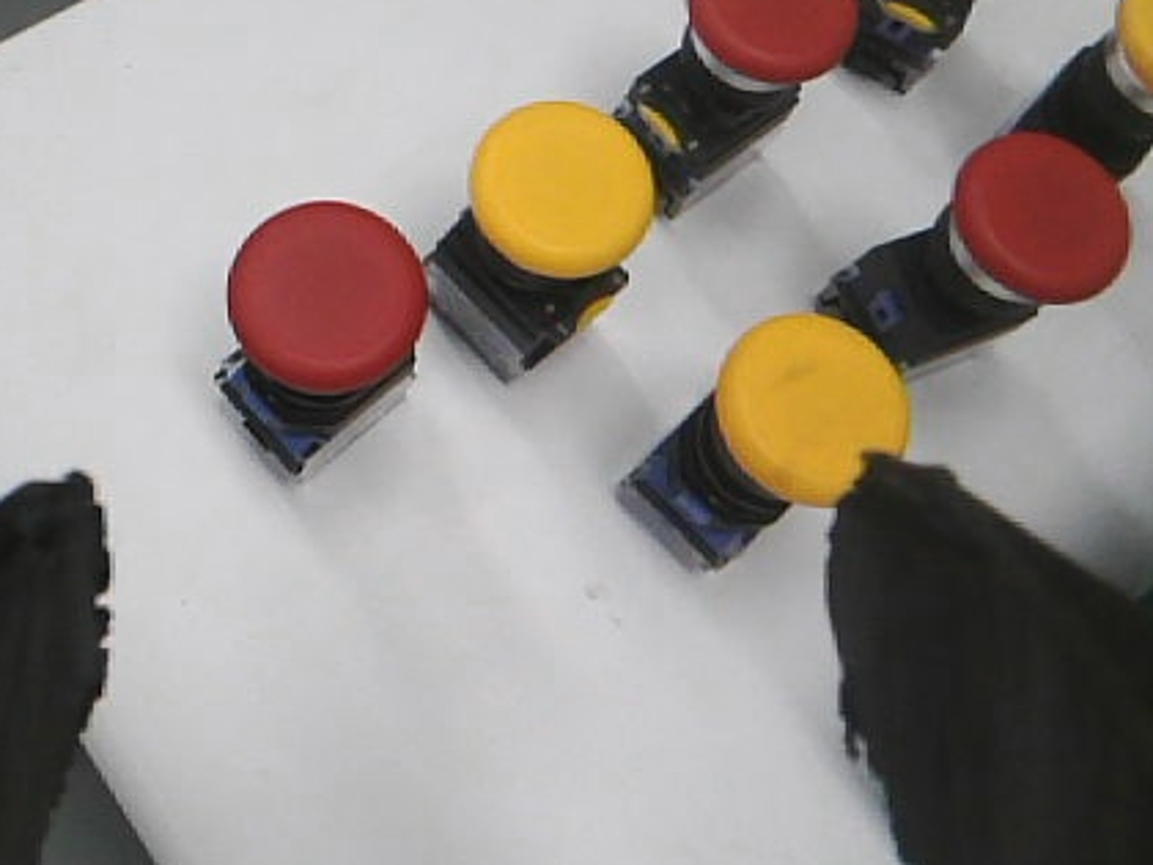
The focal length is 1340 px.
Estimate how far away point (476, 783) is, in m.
0.295
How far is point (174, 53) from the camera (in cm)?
35.2
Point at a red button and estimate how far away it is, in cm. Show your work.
Location: (330, 297)
Opposite edges: (229, 297), (426, 297)
Size in the image = 426 - 229 = 197 px
True size: about 3.7 cm
Distance = focal length * true size / size in the image = 1340 * 3.7 / 197 = 25.2 cm
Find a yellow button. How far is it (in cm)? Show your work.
Location: (811, 399)
Opposite edges: (736, 461), (879, 349)
Size in the image = sqrt((879 - 736)^2 + (461 - 349)^2) = 182 px
True size: about 3.7 cm
Distance = focal length * true size / size in the image = 1340 * 3.7 / 182 = 27.2 cm
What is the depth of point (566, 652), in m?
0.308
